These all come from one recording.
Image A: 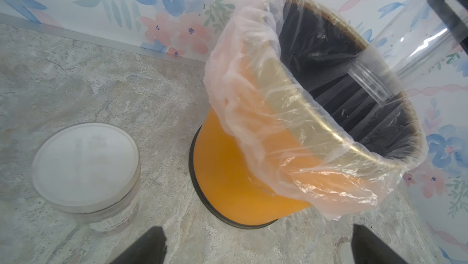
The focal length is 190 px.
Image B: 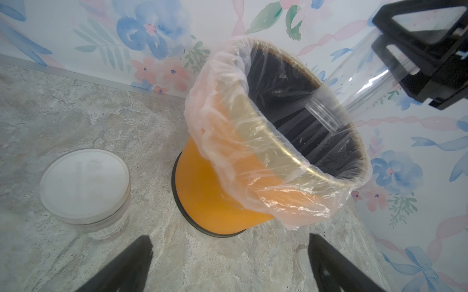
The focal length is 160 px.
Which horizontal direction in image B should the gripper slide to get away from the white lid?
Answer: right
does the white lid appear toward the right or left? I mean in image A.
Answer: left
